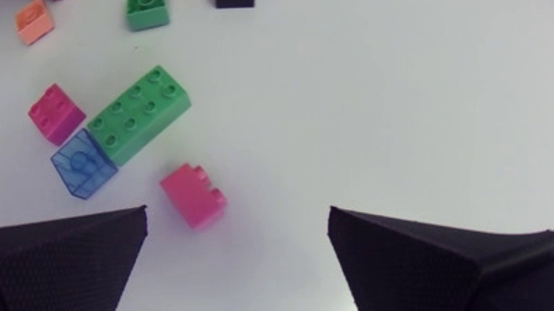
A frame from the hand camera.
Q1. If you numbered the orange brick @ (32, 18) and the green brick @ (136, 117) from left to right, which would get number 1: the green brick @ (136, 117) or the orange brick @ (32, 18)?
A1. The orange brick

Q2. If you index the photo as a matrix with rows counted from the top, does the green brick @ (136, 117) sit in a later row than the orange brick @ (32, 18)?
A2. Yes

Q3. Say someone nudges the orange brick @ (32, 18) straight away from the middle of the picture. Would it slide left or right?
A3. Left

